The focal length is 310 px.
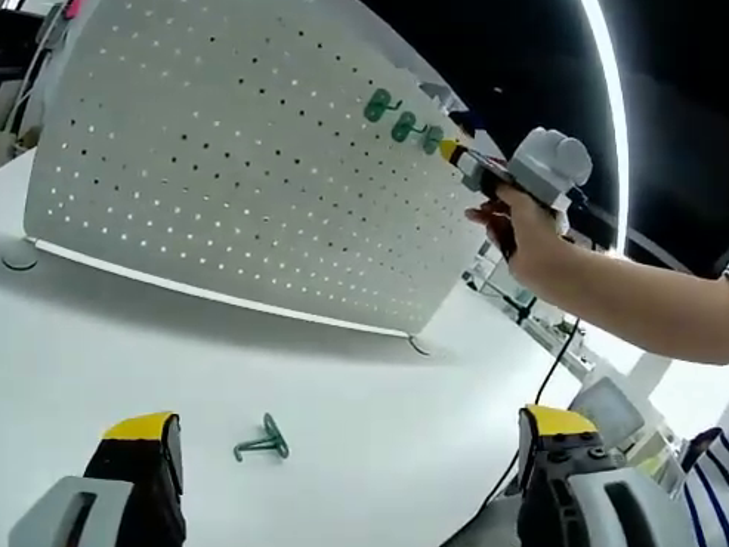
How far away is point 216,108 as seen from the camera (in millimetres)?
260

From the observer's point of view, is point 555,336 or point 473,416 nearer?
point 473,416

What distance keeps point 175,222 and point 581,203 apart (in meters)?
0.435

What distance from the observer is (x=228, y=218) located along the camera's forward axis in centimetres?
33.1

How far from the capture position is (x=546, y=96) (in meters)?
2.384

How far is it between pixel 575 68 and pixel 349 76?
2788mm

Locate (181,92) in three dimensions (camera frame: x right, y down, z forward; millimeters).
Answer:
(-178, -178, 231)

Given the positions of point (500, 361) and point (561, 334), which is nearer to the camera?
point (500, 361)

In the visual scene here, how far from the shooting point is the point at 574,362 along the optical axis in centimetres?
254.9

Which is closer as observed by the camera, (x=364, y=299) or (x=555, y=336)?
(x=364, y=299)

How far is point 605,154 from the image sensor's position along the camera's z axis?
256.5 cm

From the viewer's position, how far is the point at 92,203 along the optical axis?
0.765 ft

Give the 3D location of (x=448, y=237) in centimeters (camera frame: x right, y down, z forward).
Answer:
(15.0, -6.4, 54.1)

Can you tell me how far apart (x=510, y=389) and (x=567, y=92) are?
2895 mm

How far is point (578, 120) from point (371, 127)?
10.919 ft

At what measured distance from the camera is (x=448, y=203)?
0.496 m

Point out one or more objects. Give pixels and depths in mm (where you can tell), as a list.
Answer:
- white pegboard [241,170]: 310 mm
- loose green hook [263,444]: 230 mm
- white table [5,362]
- black cable [547,377]

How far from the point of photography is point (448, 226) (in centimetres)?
52.7
